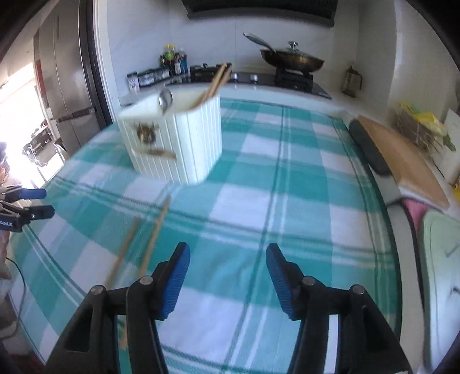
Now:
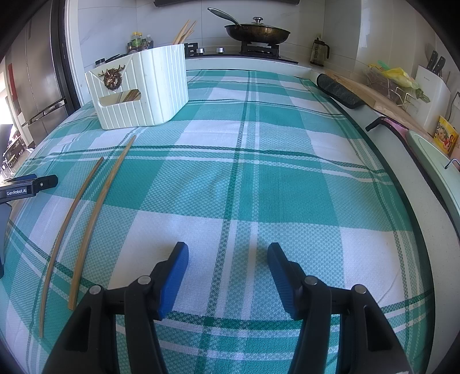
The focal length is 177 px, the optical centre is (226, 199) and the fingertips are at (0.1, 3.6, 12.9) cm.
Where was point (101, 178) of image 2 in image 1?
[141, 242]
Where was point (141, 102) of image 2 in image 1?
[176, 162]
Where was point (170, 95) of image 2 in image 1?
[205, 156]
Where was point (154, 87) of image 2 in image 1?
[190, 152]
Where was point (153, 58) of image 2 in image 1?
[188, 124]
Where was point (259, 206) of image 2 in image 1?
[272, 295]
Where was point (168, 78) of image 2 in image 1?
[203, 138]
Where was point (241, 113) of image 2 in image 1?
[272, 181]
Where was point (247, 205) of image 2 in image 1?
[263, 292]
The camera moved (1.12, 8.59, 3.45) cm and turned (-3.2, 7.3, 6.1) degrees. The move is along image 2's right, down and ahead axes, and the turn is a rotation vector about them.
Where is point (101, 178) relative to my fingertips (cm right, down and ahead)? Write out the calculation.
In image 1: (141, 242)
Lens distortion: too large to triangulate
Estimated depth ≈ 17.2 cm
Right of the camera ≈ -15.0 cm
Down from the camera ≈ -2.4 cm
From the fingertips = (right, down, depth) - fingertips = (-15.0, -2.4, 17.2) - (0.1, 3.6, 12.9) = (-15.1, -6.0, 4.3) cm
Between the fingers? no
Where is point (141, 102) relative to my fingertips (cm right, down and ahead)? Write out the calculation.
In image 1: (176, 162)
Lens distortion: too large to triangulate
Estimated depth ≈ 21.4 cm
Right of the camera ≈ -12.9 cm
Down from the camera ≈ -14.5 cm
From the fingertips = (right, down, depth) - fingertips = (-12.9, -14.5, 21.4) - (0.1, 3.6, 12.9) = (-13.0, -18.1, 8.5) cm
Between the fingers? no
